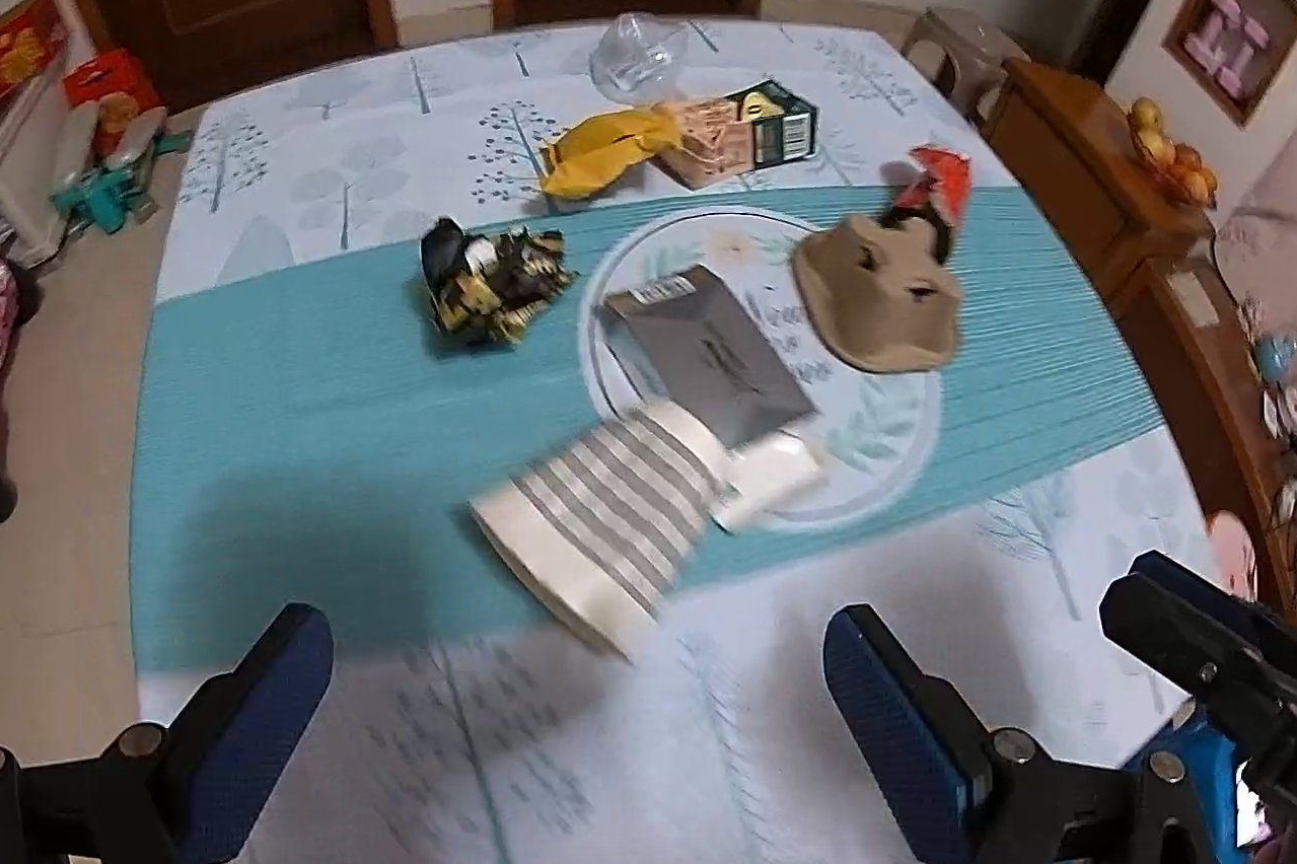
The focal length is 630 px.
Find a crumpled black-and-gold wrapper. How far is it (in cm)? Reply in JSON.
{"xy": [493, 280], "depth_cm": 27.2}
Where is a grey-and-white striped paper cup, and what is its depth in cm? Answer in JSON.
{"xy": [594, 524], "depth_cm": 22.7}
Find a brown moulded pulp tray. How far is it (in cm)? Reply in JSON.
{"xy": [878, 300], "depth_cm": 29.1}
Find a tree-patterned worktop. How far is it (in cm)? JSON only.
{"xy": [574, 818], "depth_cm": 22.1}
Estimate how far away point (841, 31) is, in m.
0.496
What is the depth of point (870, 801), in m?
0.219
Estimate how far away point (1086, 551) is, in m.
0.267
